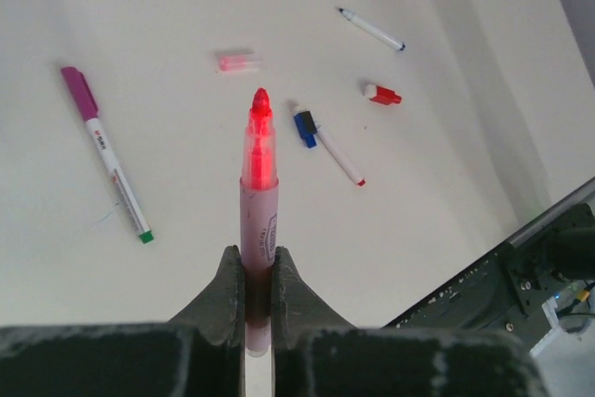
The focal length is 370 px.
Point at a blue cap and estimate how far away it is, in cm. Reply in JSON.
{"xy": [304, 128], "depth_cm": 34.3}
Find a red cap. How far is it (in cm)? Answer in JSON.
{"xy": [383, 94], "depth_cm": 38.6}
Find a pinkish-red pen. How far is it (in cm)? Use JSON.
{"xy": [259, 178], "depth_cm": 9.8}
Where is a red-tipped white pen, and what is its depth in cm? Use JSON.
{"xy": [340, 156], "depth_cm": 35.9}
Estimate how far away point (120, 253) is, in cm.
27.6
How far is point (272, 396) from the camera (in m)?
0.060
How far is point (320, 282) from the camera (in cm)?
33.9
